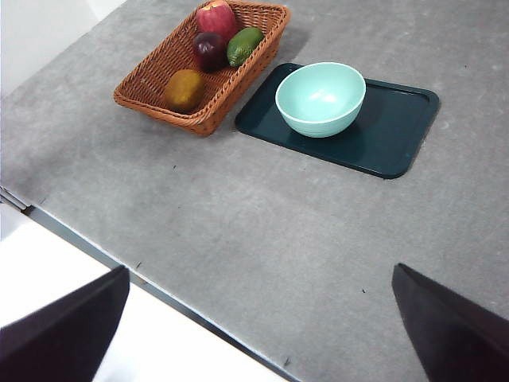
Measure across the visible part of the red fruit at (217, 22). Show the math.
Actual size: about 6.2 cm
Edges: (202, 31), (233, 14)
Size in the image = sqrt((233 - 202)^2 + (31 - 14)^2) = 35 px
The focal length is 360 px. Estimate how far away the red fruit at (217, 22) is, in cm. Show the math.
Distance = focal length * actual size / size in the image = 360 * 6.2 / 35 = 63.8 cm
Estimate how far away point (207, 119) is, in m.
0.517
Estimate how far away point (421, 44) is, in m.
0.583
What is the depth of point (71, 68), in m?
0.761
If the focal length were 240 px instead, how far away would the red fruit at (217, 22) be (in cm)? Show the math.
Distance = focal length * actual size / size in the image = 240 * 6.2 / 35 = 42.5 cm
